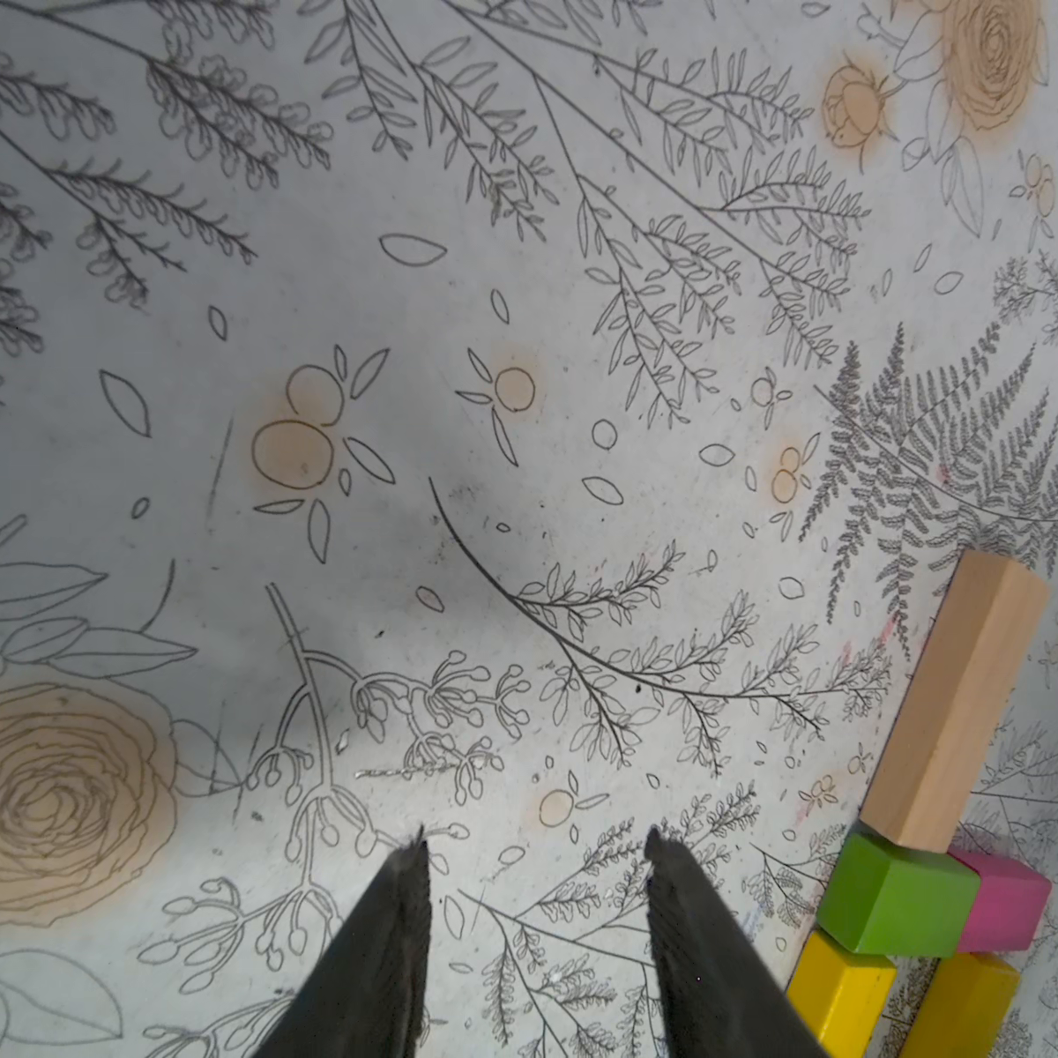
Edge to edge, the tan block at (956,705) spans 30 millimetres.
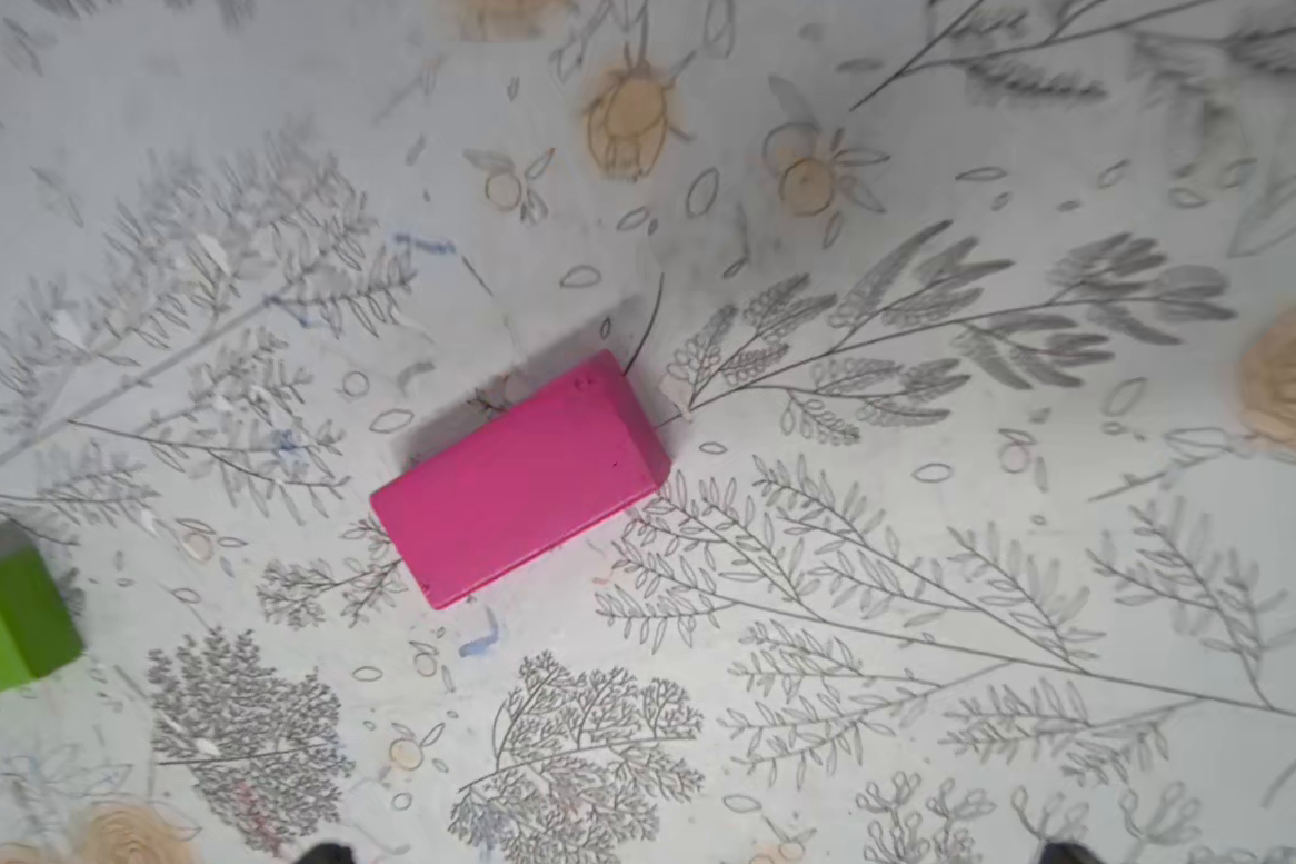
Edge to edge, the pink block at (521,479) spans 28 millimetres.
